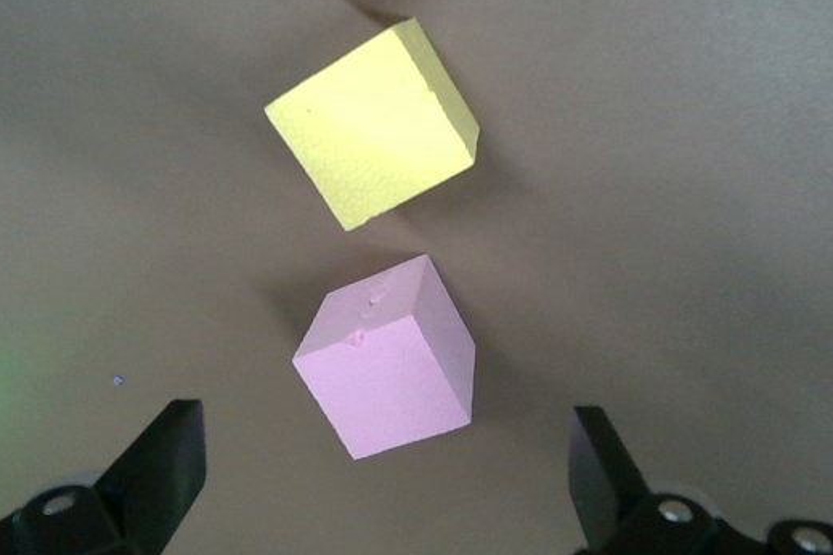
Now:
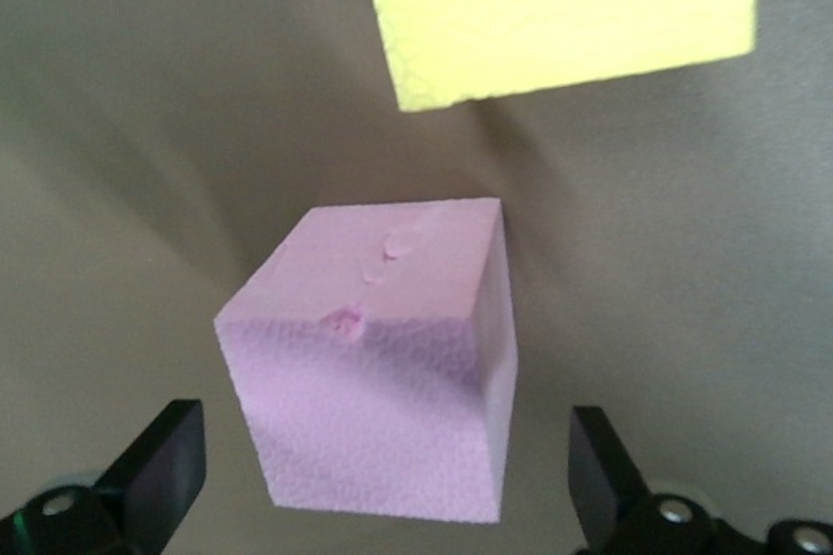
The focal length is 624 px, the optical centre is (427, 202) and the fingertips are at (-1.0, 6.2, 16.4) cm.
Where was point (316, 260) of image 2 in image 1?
[336, 317]
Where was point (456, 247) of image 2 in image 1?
[405, 285]
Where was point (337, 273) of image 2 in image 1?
[348, 319]
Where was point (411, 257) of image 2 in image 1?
[383, 299]
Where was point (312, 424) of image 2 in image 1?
[356, 401]
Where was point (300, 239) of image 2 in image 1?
[326, 309]
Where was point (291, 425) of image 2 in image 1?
[346, 406]
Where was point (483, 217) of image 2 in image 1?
[418, 266]
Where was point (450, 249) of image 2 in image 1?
[402, 287]
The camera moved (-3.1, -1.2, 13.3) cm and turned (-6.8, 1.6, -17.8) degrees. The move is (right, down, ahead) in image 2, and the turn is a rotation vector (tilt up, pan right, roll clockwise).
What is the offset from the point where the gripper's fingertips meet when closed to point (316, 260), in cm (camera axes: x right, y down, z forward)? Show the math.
In image 1: (336, 317)
Lens distortion: small
Without the rotation = (336, 317) rotated by (6.8, -1.6, 17.8) degrees = (300, 208)
Parallax in y = 208 - 260 = -52 px
Pixels from centre = 208 - 202 = 6 px
Depth = (focal length · move down - pixels from centre · move ahead) / parallax = (624 · (-1.2) - 6 · 13.3) / (-52) = (-748.8 - 79.8) / (-52) = -828.6 / (-52) = 15.9 cm
Right of the camera = (x - centre x) · depth / focal length = (316 - 427) · 15.9 / 624 = -2.8 cm
Down from the camera = (y - centre y) · depth / focal length = (260 - 202) · 15.9 / 624 = 1.5 cm
From the fingertips = (right, down, depth) - fingertips = (-2.8, 1.5, 15.9) - (-1.0, 6.2, 16.4) = (-1.8, -4.7, -0.5) cm
Is that point where the fingertips would close? no
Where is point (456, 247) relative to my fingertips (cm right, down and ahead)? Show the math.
In image 1: (405, 285)
Lens distortion: small
Without the rotation = (405, 285) rotated by (6.8, -1.6, 17.8) degrees = (375, 198)
Parallax in x = 375 - 456 = -81 px
Pixels from centre = 375 - 427 = -52 px
Depth = (focal length · move right - pixels from centre · move ahead) / parallax = (624 · (-3.1) - (-52) · 13.3) / (-81) = (-1934.4 - (-691.6)) / (-81) = -1242.8 / (-81) = 15.3 cm
Right of the camera = (x - centre x) · depth / focal length = (456 - 427) · 15.3 / 624 = 0.7 cm
Down from the camera = (y - centre y) · depth / focal length = (247 - 202) · 15.3 / 624 = 1.1 cm
From the fingertips = (right, down, depth) - fingertips = (0.7, 1.1, 15.3) - (-1.0, 6.2, 16.4) = (1.7, -5.1, -1.1) cm
Is that point where the fingertips would close? no
